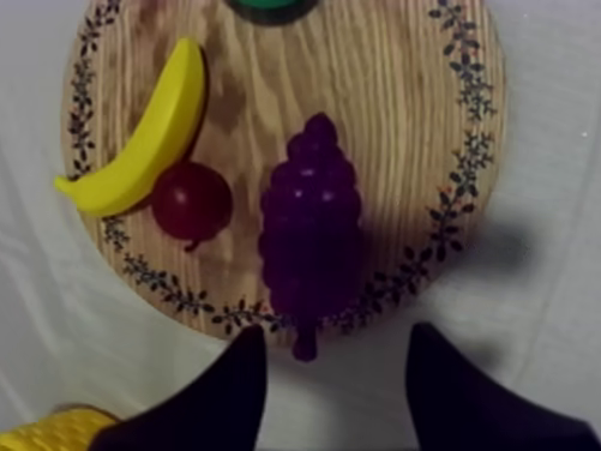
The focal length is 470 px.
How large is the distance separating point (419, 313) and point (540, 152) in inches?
5.13

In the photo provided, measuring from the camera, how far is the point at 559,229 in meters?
0.259

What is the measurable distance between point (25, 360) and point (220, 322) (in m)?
0.271

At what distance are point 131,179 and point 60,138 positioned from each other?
0.107 metres

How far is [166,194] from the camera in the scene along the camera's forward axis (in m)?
0.278

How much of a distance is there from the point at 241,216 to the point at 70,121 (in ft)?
0.556

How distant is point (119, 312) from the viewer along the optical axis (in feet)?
1.203

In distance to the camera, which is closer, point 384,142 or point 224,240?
point 384,142

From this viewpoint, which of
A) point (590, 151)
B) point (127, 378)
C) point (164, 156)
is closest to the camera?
point (590, 151)

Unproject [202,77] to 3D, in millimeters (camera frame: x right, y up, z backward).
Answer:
(-66, 99, -294)

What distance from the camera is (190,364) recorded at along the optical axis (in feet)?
1.161

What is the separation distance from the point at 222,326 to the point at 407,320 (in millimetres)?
130

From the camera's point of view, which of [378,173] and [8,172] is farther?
[8,172]

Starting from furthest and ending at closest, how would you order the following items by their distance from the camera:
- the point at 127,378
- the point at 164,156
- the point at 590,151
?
the point at 127,378 > the point at 164,156 > the point at 590,151

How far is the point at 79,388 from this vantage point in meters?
0.403

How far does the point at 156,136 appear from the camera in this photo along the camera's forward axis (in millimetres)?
287

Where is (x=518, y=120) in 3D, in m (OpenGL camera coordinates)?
(0.132, 0.065, -0.256)

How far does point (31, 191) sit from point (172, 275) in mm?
174

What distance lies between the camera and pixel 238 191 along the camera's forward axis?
31.4cm

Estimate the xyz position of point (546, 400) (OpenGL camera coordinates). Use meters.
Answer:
(0.172, -0.124, -0.277)

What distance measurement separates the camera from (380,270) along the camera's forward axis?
0.290 meters

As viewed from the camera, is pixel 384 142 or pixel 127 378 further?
pixel 127 378

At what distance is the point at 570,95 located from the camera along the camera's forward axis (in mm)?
242
